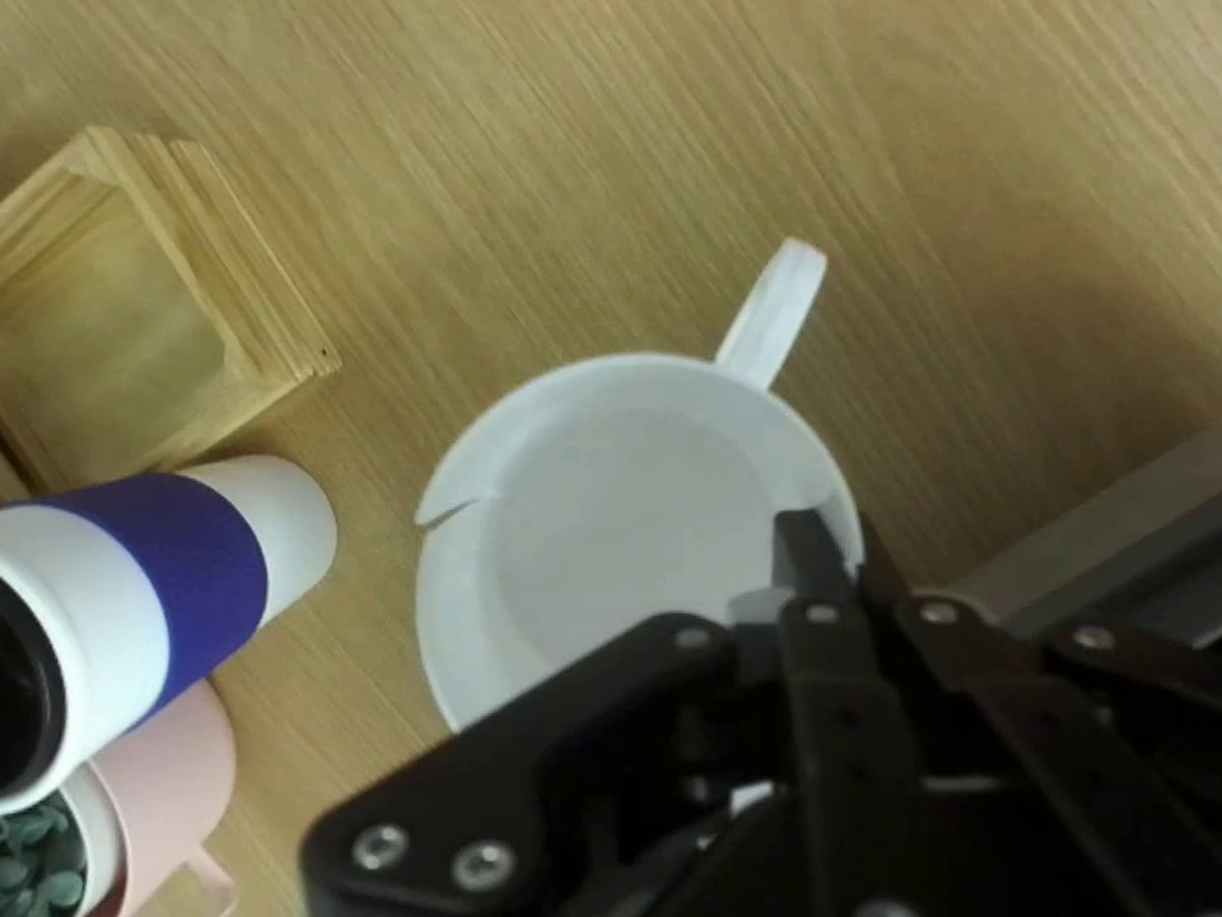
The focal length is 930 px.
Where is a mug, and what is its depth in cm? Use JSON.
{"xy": [49, 609], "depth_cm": 26.0}
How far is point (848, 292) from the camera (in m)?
0.35
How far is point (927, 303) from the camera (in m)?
0.34
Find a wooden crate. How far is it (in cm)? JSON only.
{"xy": [106, 333], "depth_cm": 40.8}
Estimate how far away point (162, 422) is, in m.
0.41
